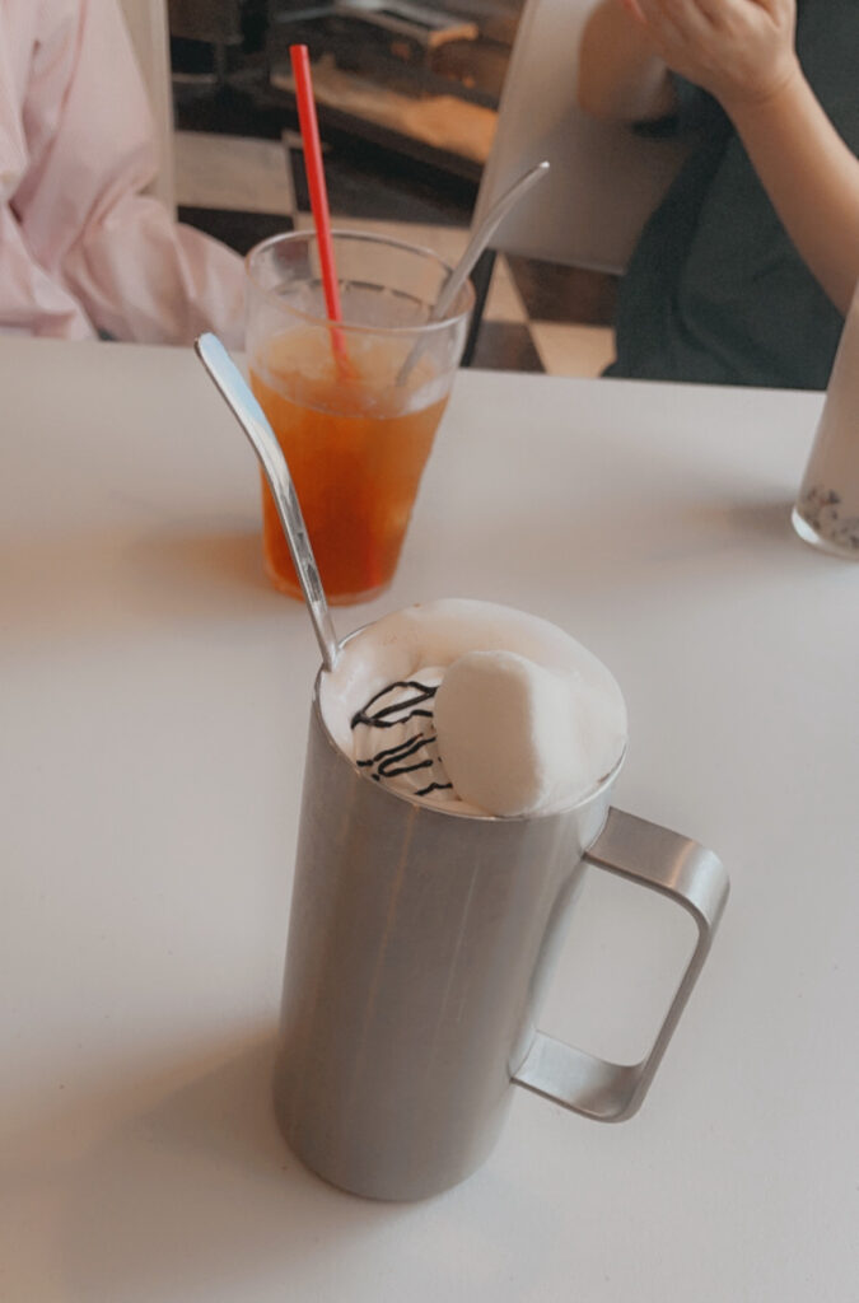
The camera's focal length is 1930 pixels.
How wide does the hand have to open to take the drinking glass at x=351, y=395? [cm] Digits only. 8.4
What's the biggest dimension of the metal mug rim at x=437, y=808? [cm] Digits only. 7.8
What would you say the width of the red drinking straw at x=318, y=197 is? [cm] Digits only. 0.7
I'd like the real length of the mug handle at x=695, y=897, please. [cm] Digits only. 8.3
